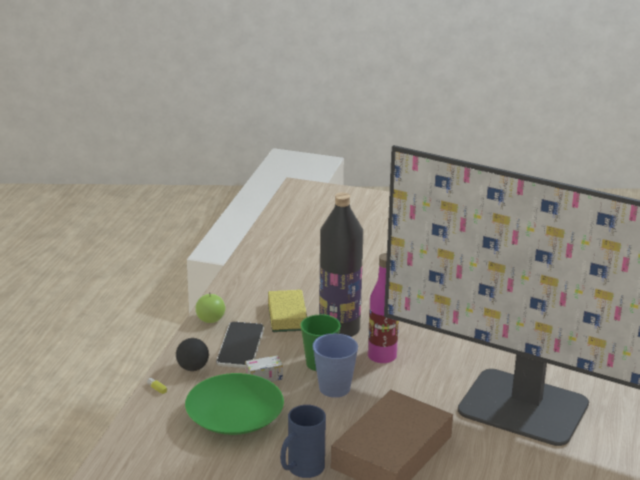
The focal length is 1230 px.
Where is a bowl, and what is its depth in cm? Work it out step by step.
Position in the image: (234, 403)
Edges: (185, 404), (283, 404)
Size in the image = 283 - 185 = 98 px
Real size ≈ 18.4 cm
Distance from the camera = focal length * real size / size in the image = 1230 * 18.4 / 98 = 230.9 cm
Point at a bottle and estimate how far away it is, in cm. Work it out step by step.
Position in the image: (341, 266)
Edges: (320, 263), (362, 264)
Size in the image = sqrt((362 - 320)^2 + (264 - 263)^2) = 42 px
Real size ≈ 8.5 cm
Distance from the camera = focal length * real size / size in the image = 1230 * 8.5 / 42 = 248.9 cm
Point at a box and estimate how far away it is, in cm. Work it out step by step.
Position in the image: (392, 439)
Edges: (365, 414), (420, 469)
Size in the image = sqrt((420 - 365)^2 + (469 - 414)^2) = 78 px
Real size ≈ 14.4 cm
Distance from the camera = focal length * real size / size in the image = 1230 * 14.4 / 78 = 227.1 cm
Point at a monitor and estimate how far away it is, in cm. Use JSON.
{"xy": [516, 282], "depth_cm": 223.5}
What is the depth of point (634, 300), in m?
2.139
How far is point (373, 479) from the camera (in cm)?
214.1
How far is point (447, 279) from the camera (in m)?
2.303
